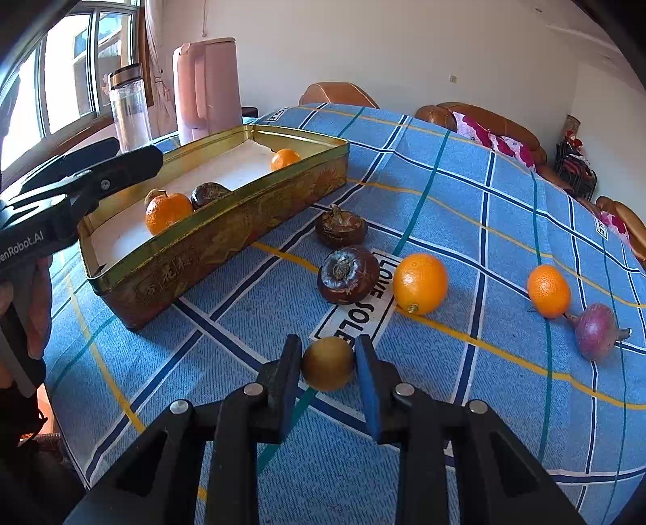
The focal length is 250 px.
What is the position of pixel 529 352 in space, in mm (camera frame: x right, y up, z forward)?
(150, -55, 131)

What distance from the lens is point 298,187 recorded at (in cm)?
21.4

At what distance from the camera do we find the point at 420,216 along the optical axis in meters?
0.229

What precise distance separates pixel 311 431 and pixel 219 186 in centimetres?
21.2

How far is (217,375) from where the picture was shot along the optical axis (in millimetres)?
120

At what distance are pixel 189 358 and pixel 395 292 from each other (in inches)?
5.21

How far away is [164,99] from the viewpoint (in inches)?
54.12

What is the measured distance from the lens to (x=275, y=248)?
0.194 m

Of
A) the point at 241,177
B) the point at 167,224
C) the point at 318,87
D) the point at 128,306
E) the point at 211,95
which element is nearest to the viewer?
the point at 128,306

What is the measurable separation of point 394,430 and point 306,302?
10.6 centimetres

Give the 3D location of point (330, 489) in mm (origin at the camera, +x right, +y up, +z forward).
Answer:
(2, -98, 84)

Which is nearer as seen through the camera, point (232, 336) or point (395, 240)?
point (232, 336)

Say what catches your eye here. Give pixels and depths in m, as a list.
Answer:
- desk [464,202]: 0.257 m
- brown longan [327,364]: 0.109 m

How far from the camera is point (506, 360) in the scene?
129mm

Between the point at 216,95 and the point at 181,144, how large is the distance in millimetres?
133

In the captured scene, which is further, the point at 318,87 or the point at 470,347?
the point at 318,87

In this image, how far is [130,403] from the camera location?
0.321 feet

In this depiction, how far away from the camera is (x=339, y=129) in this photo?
345 millimetres
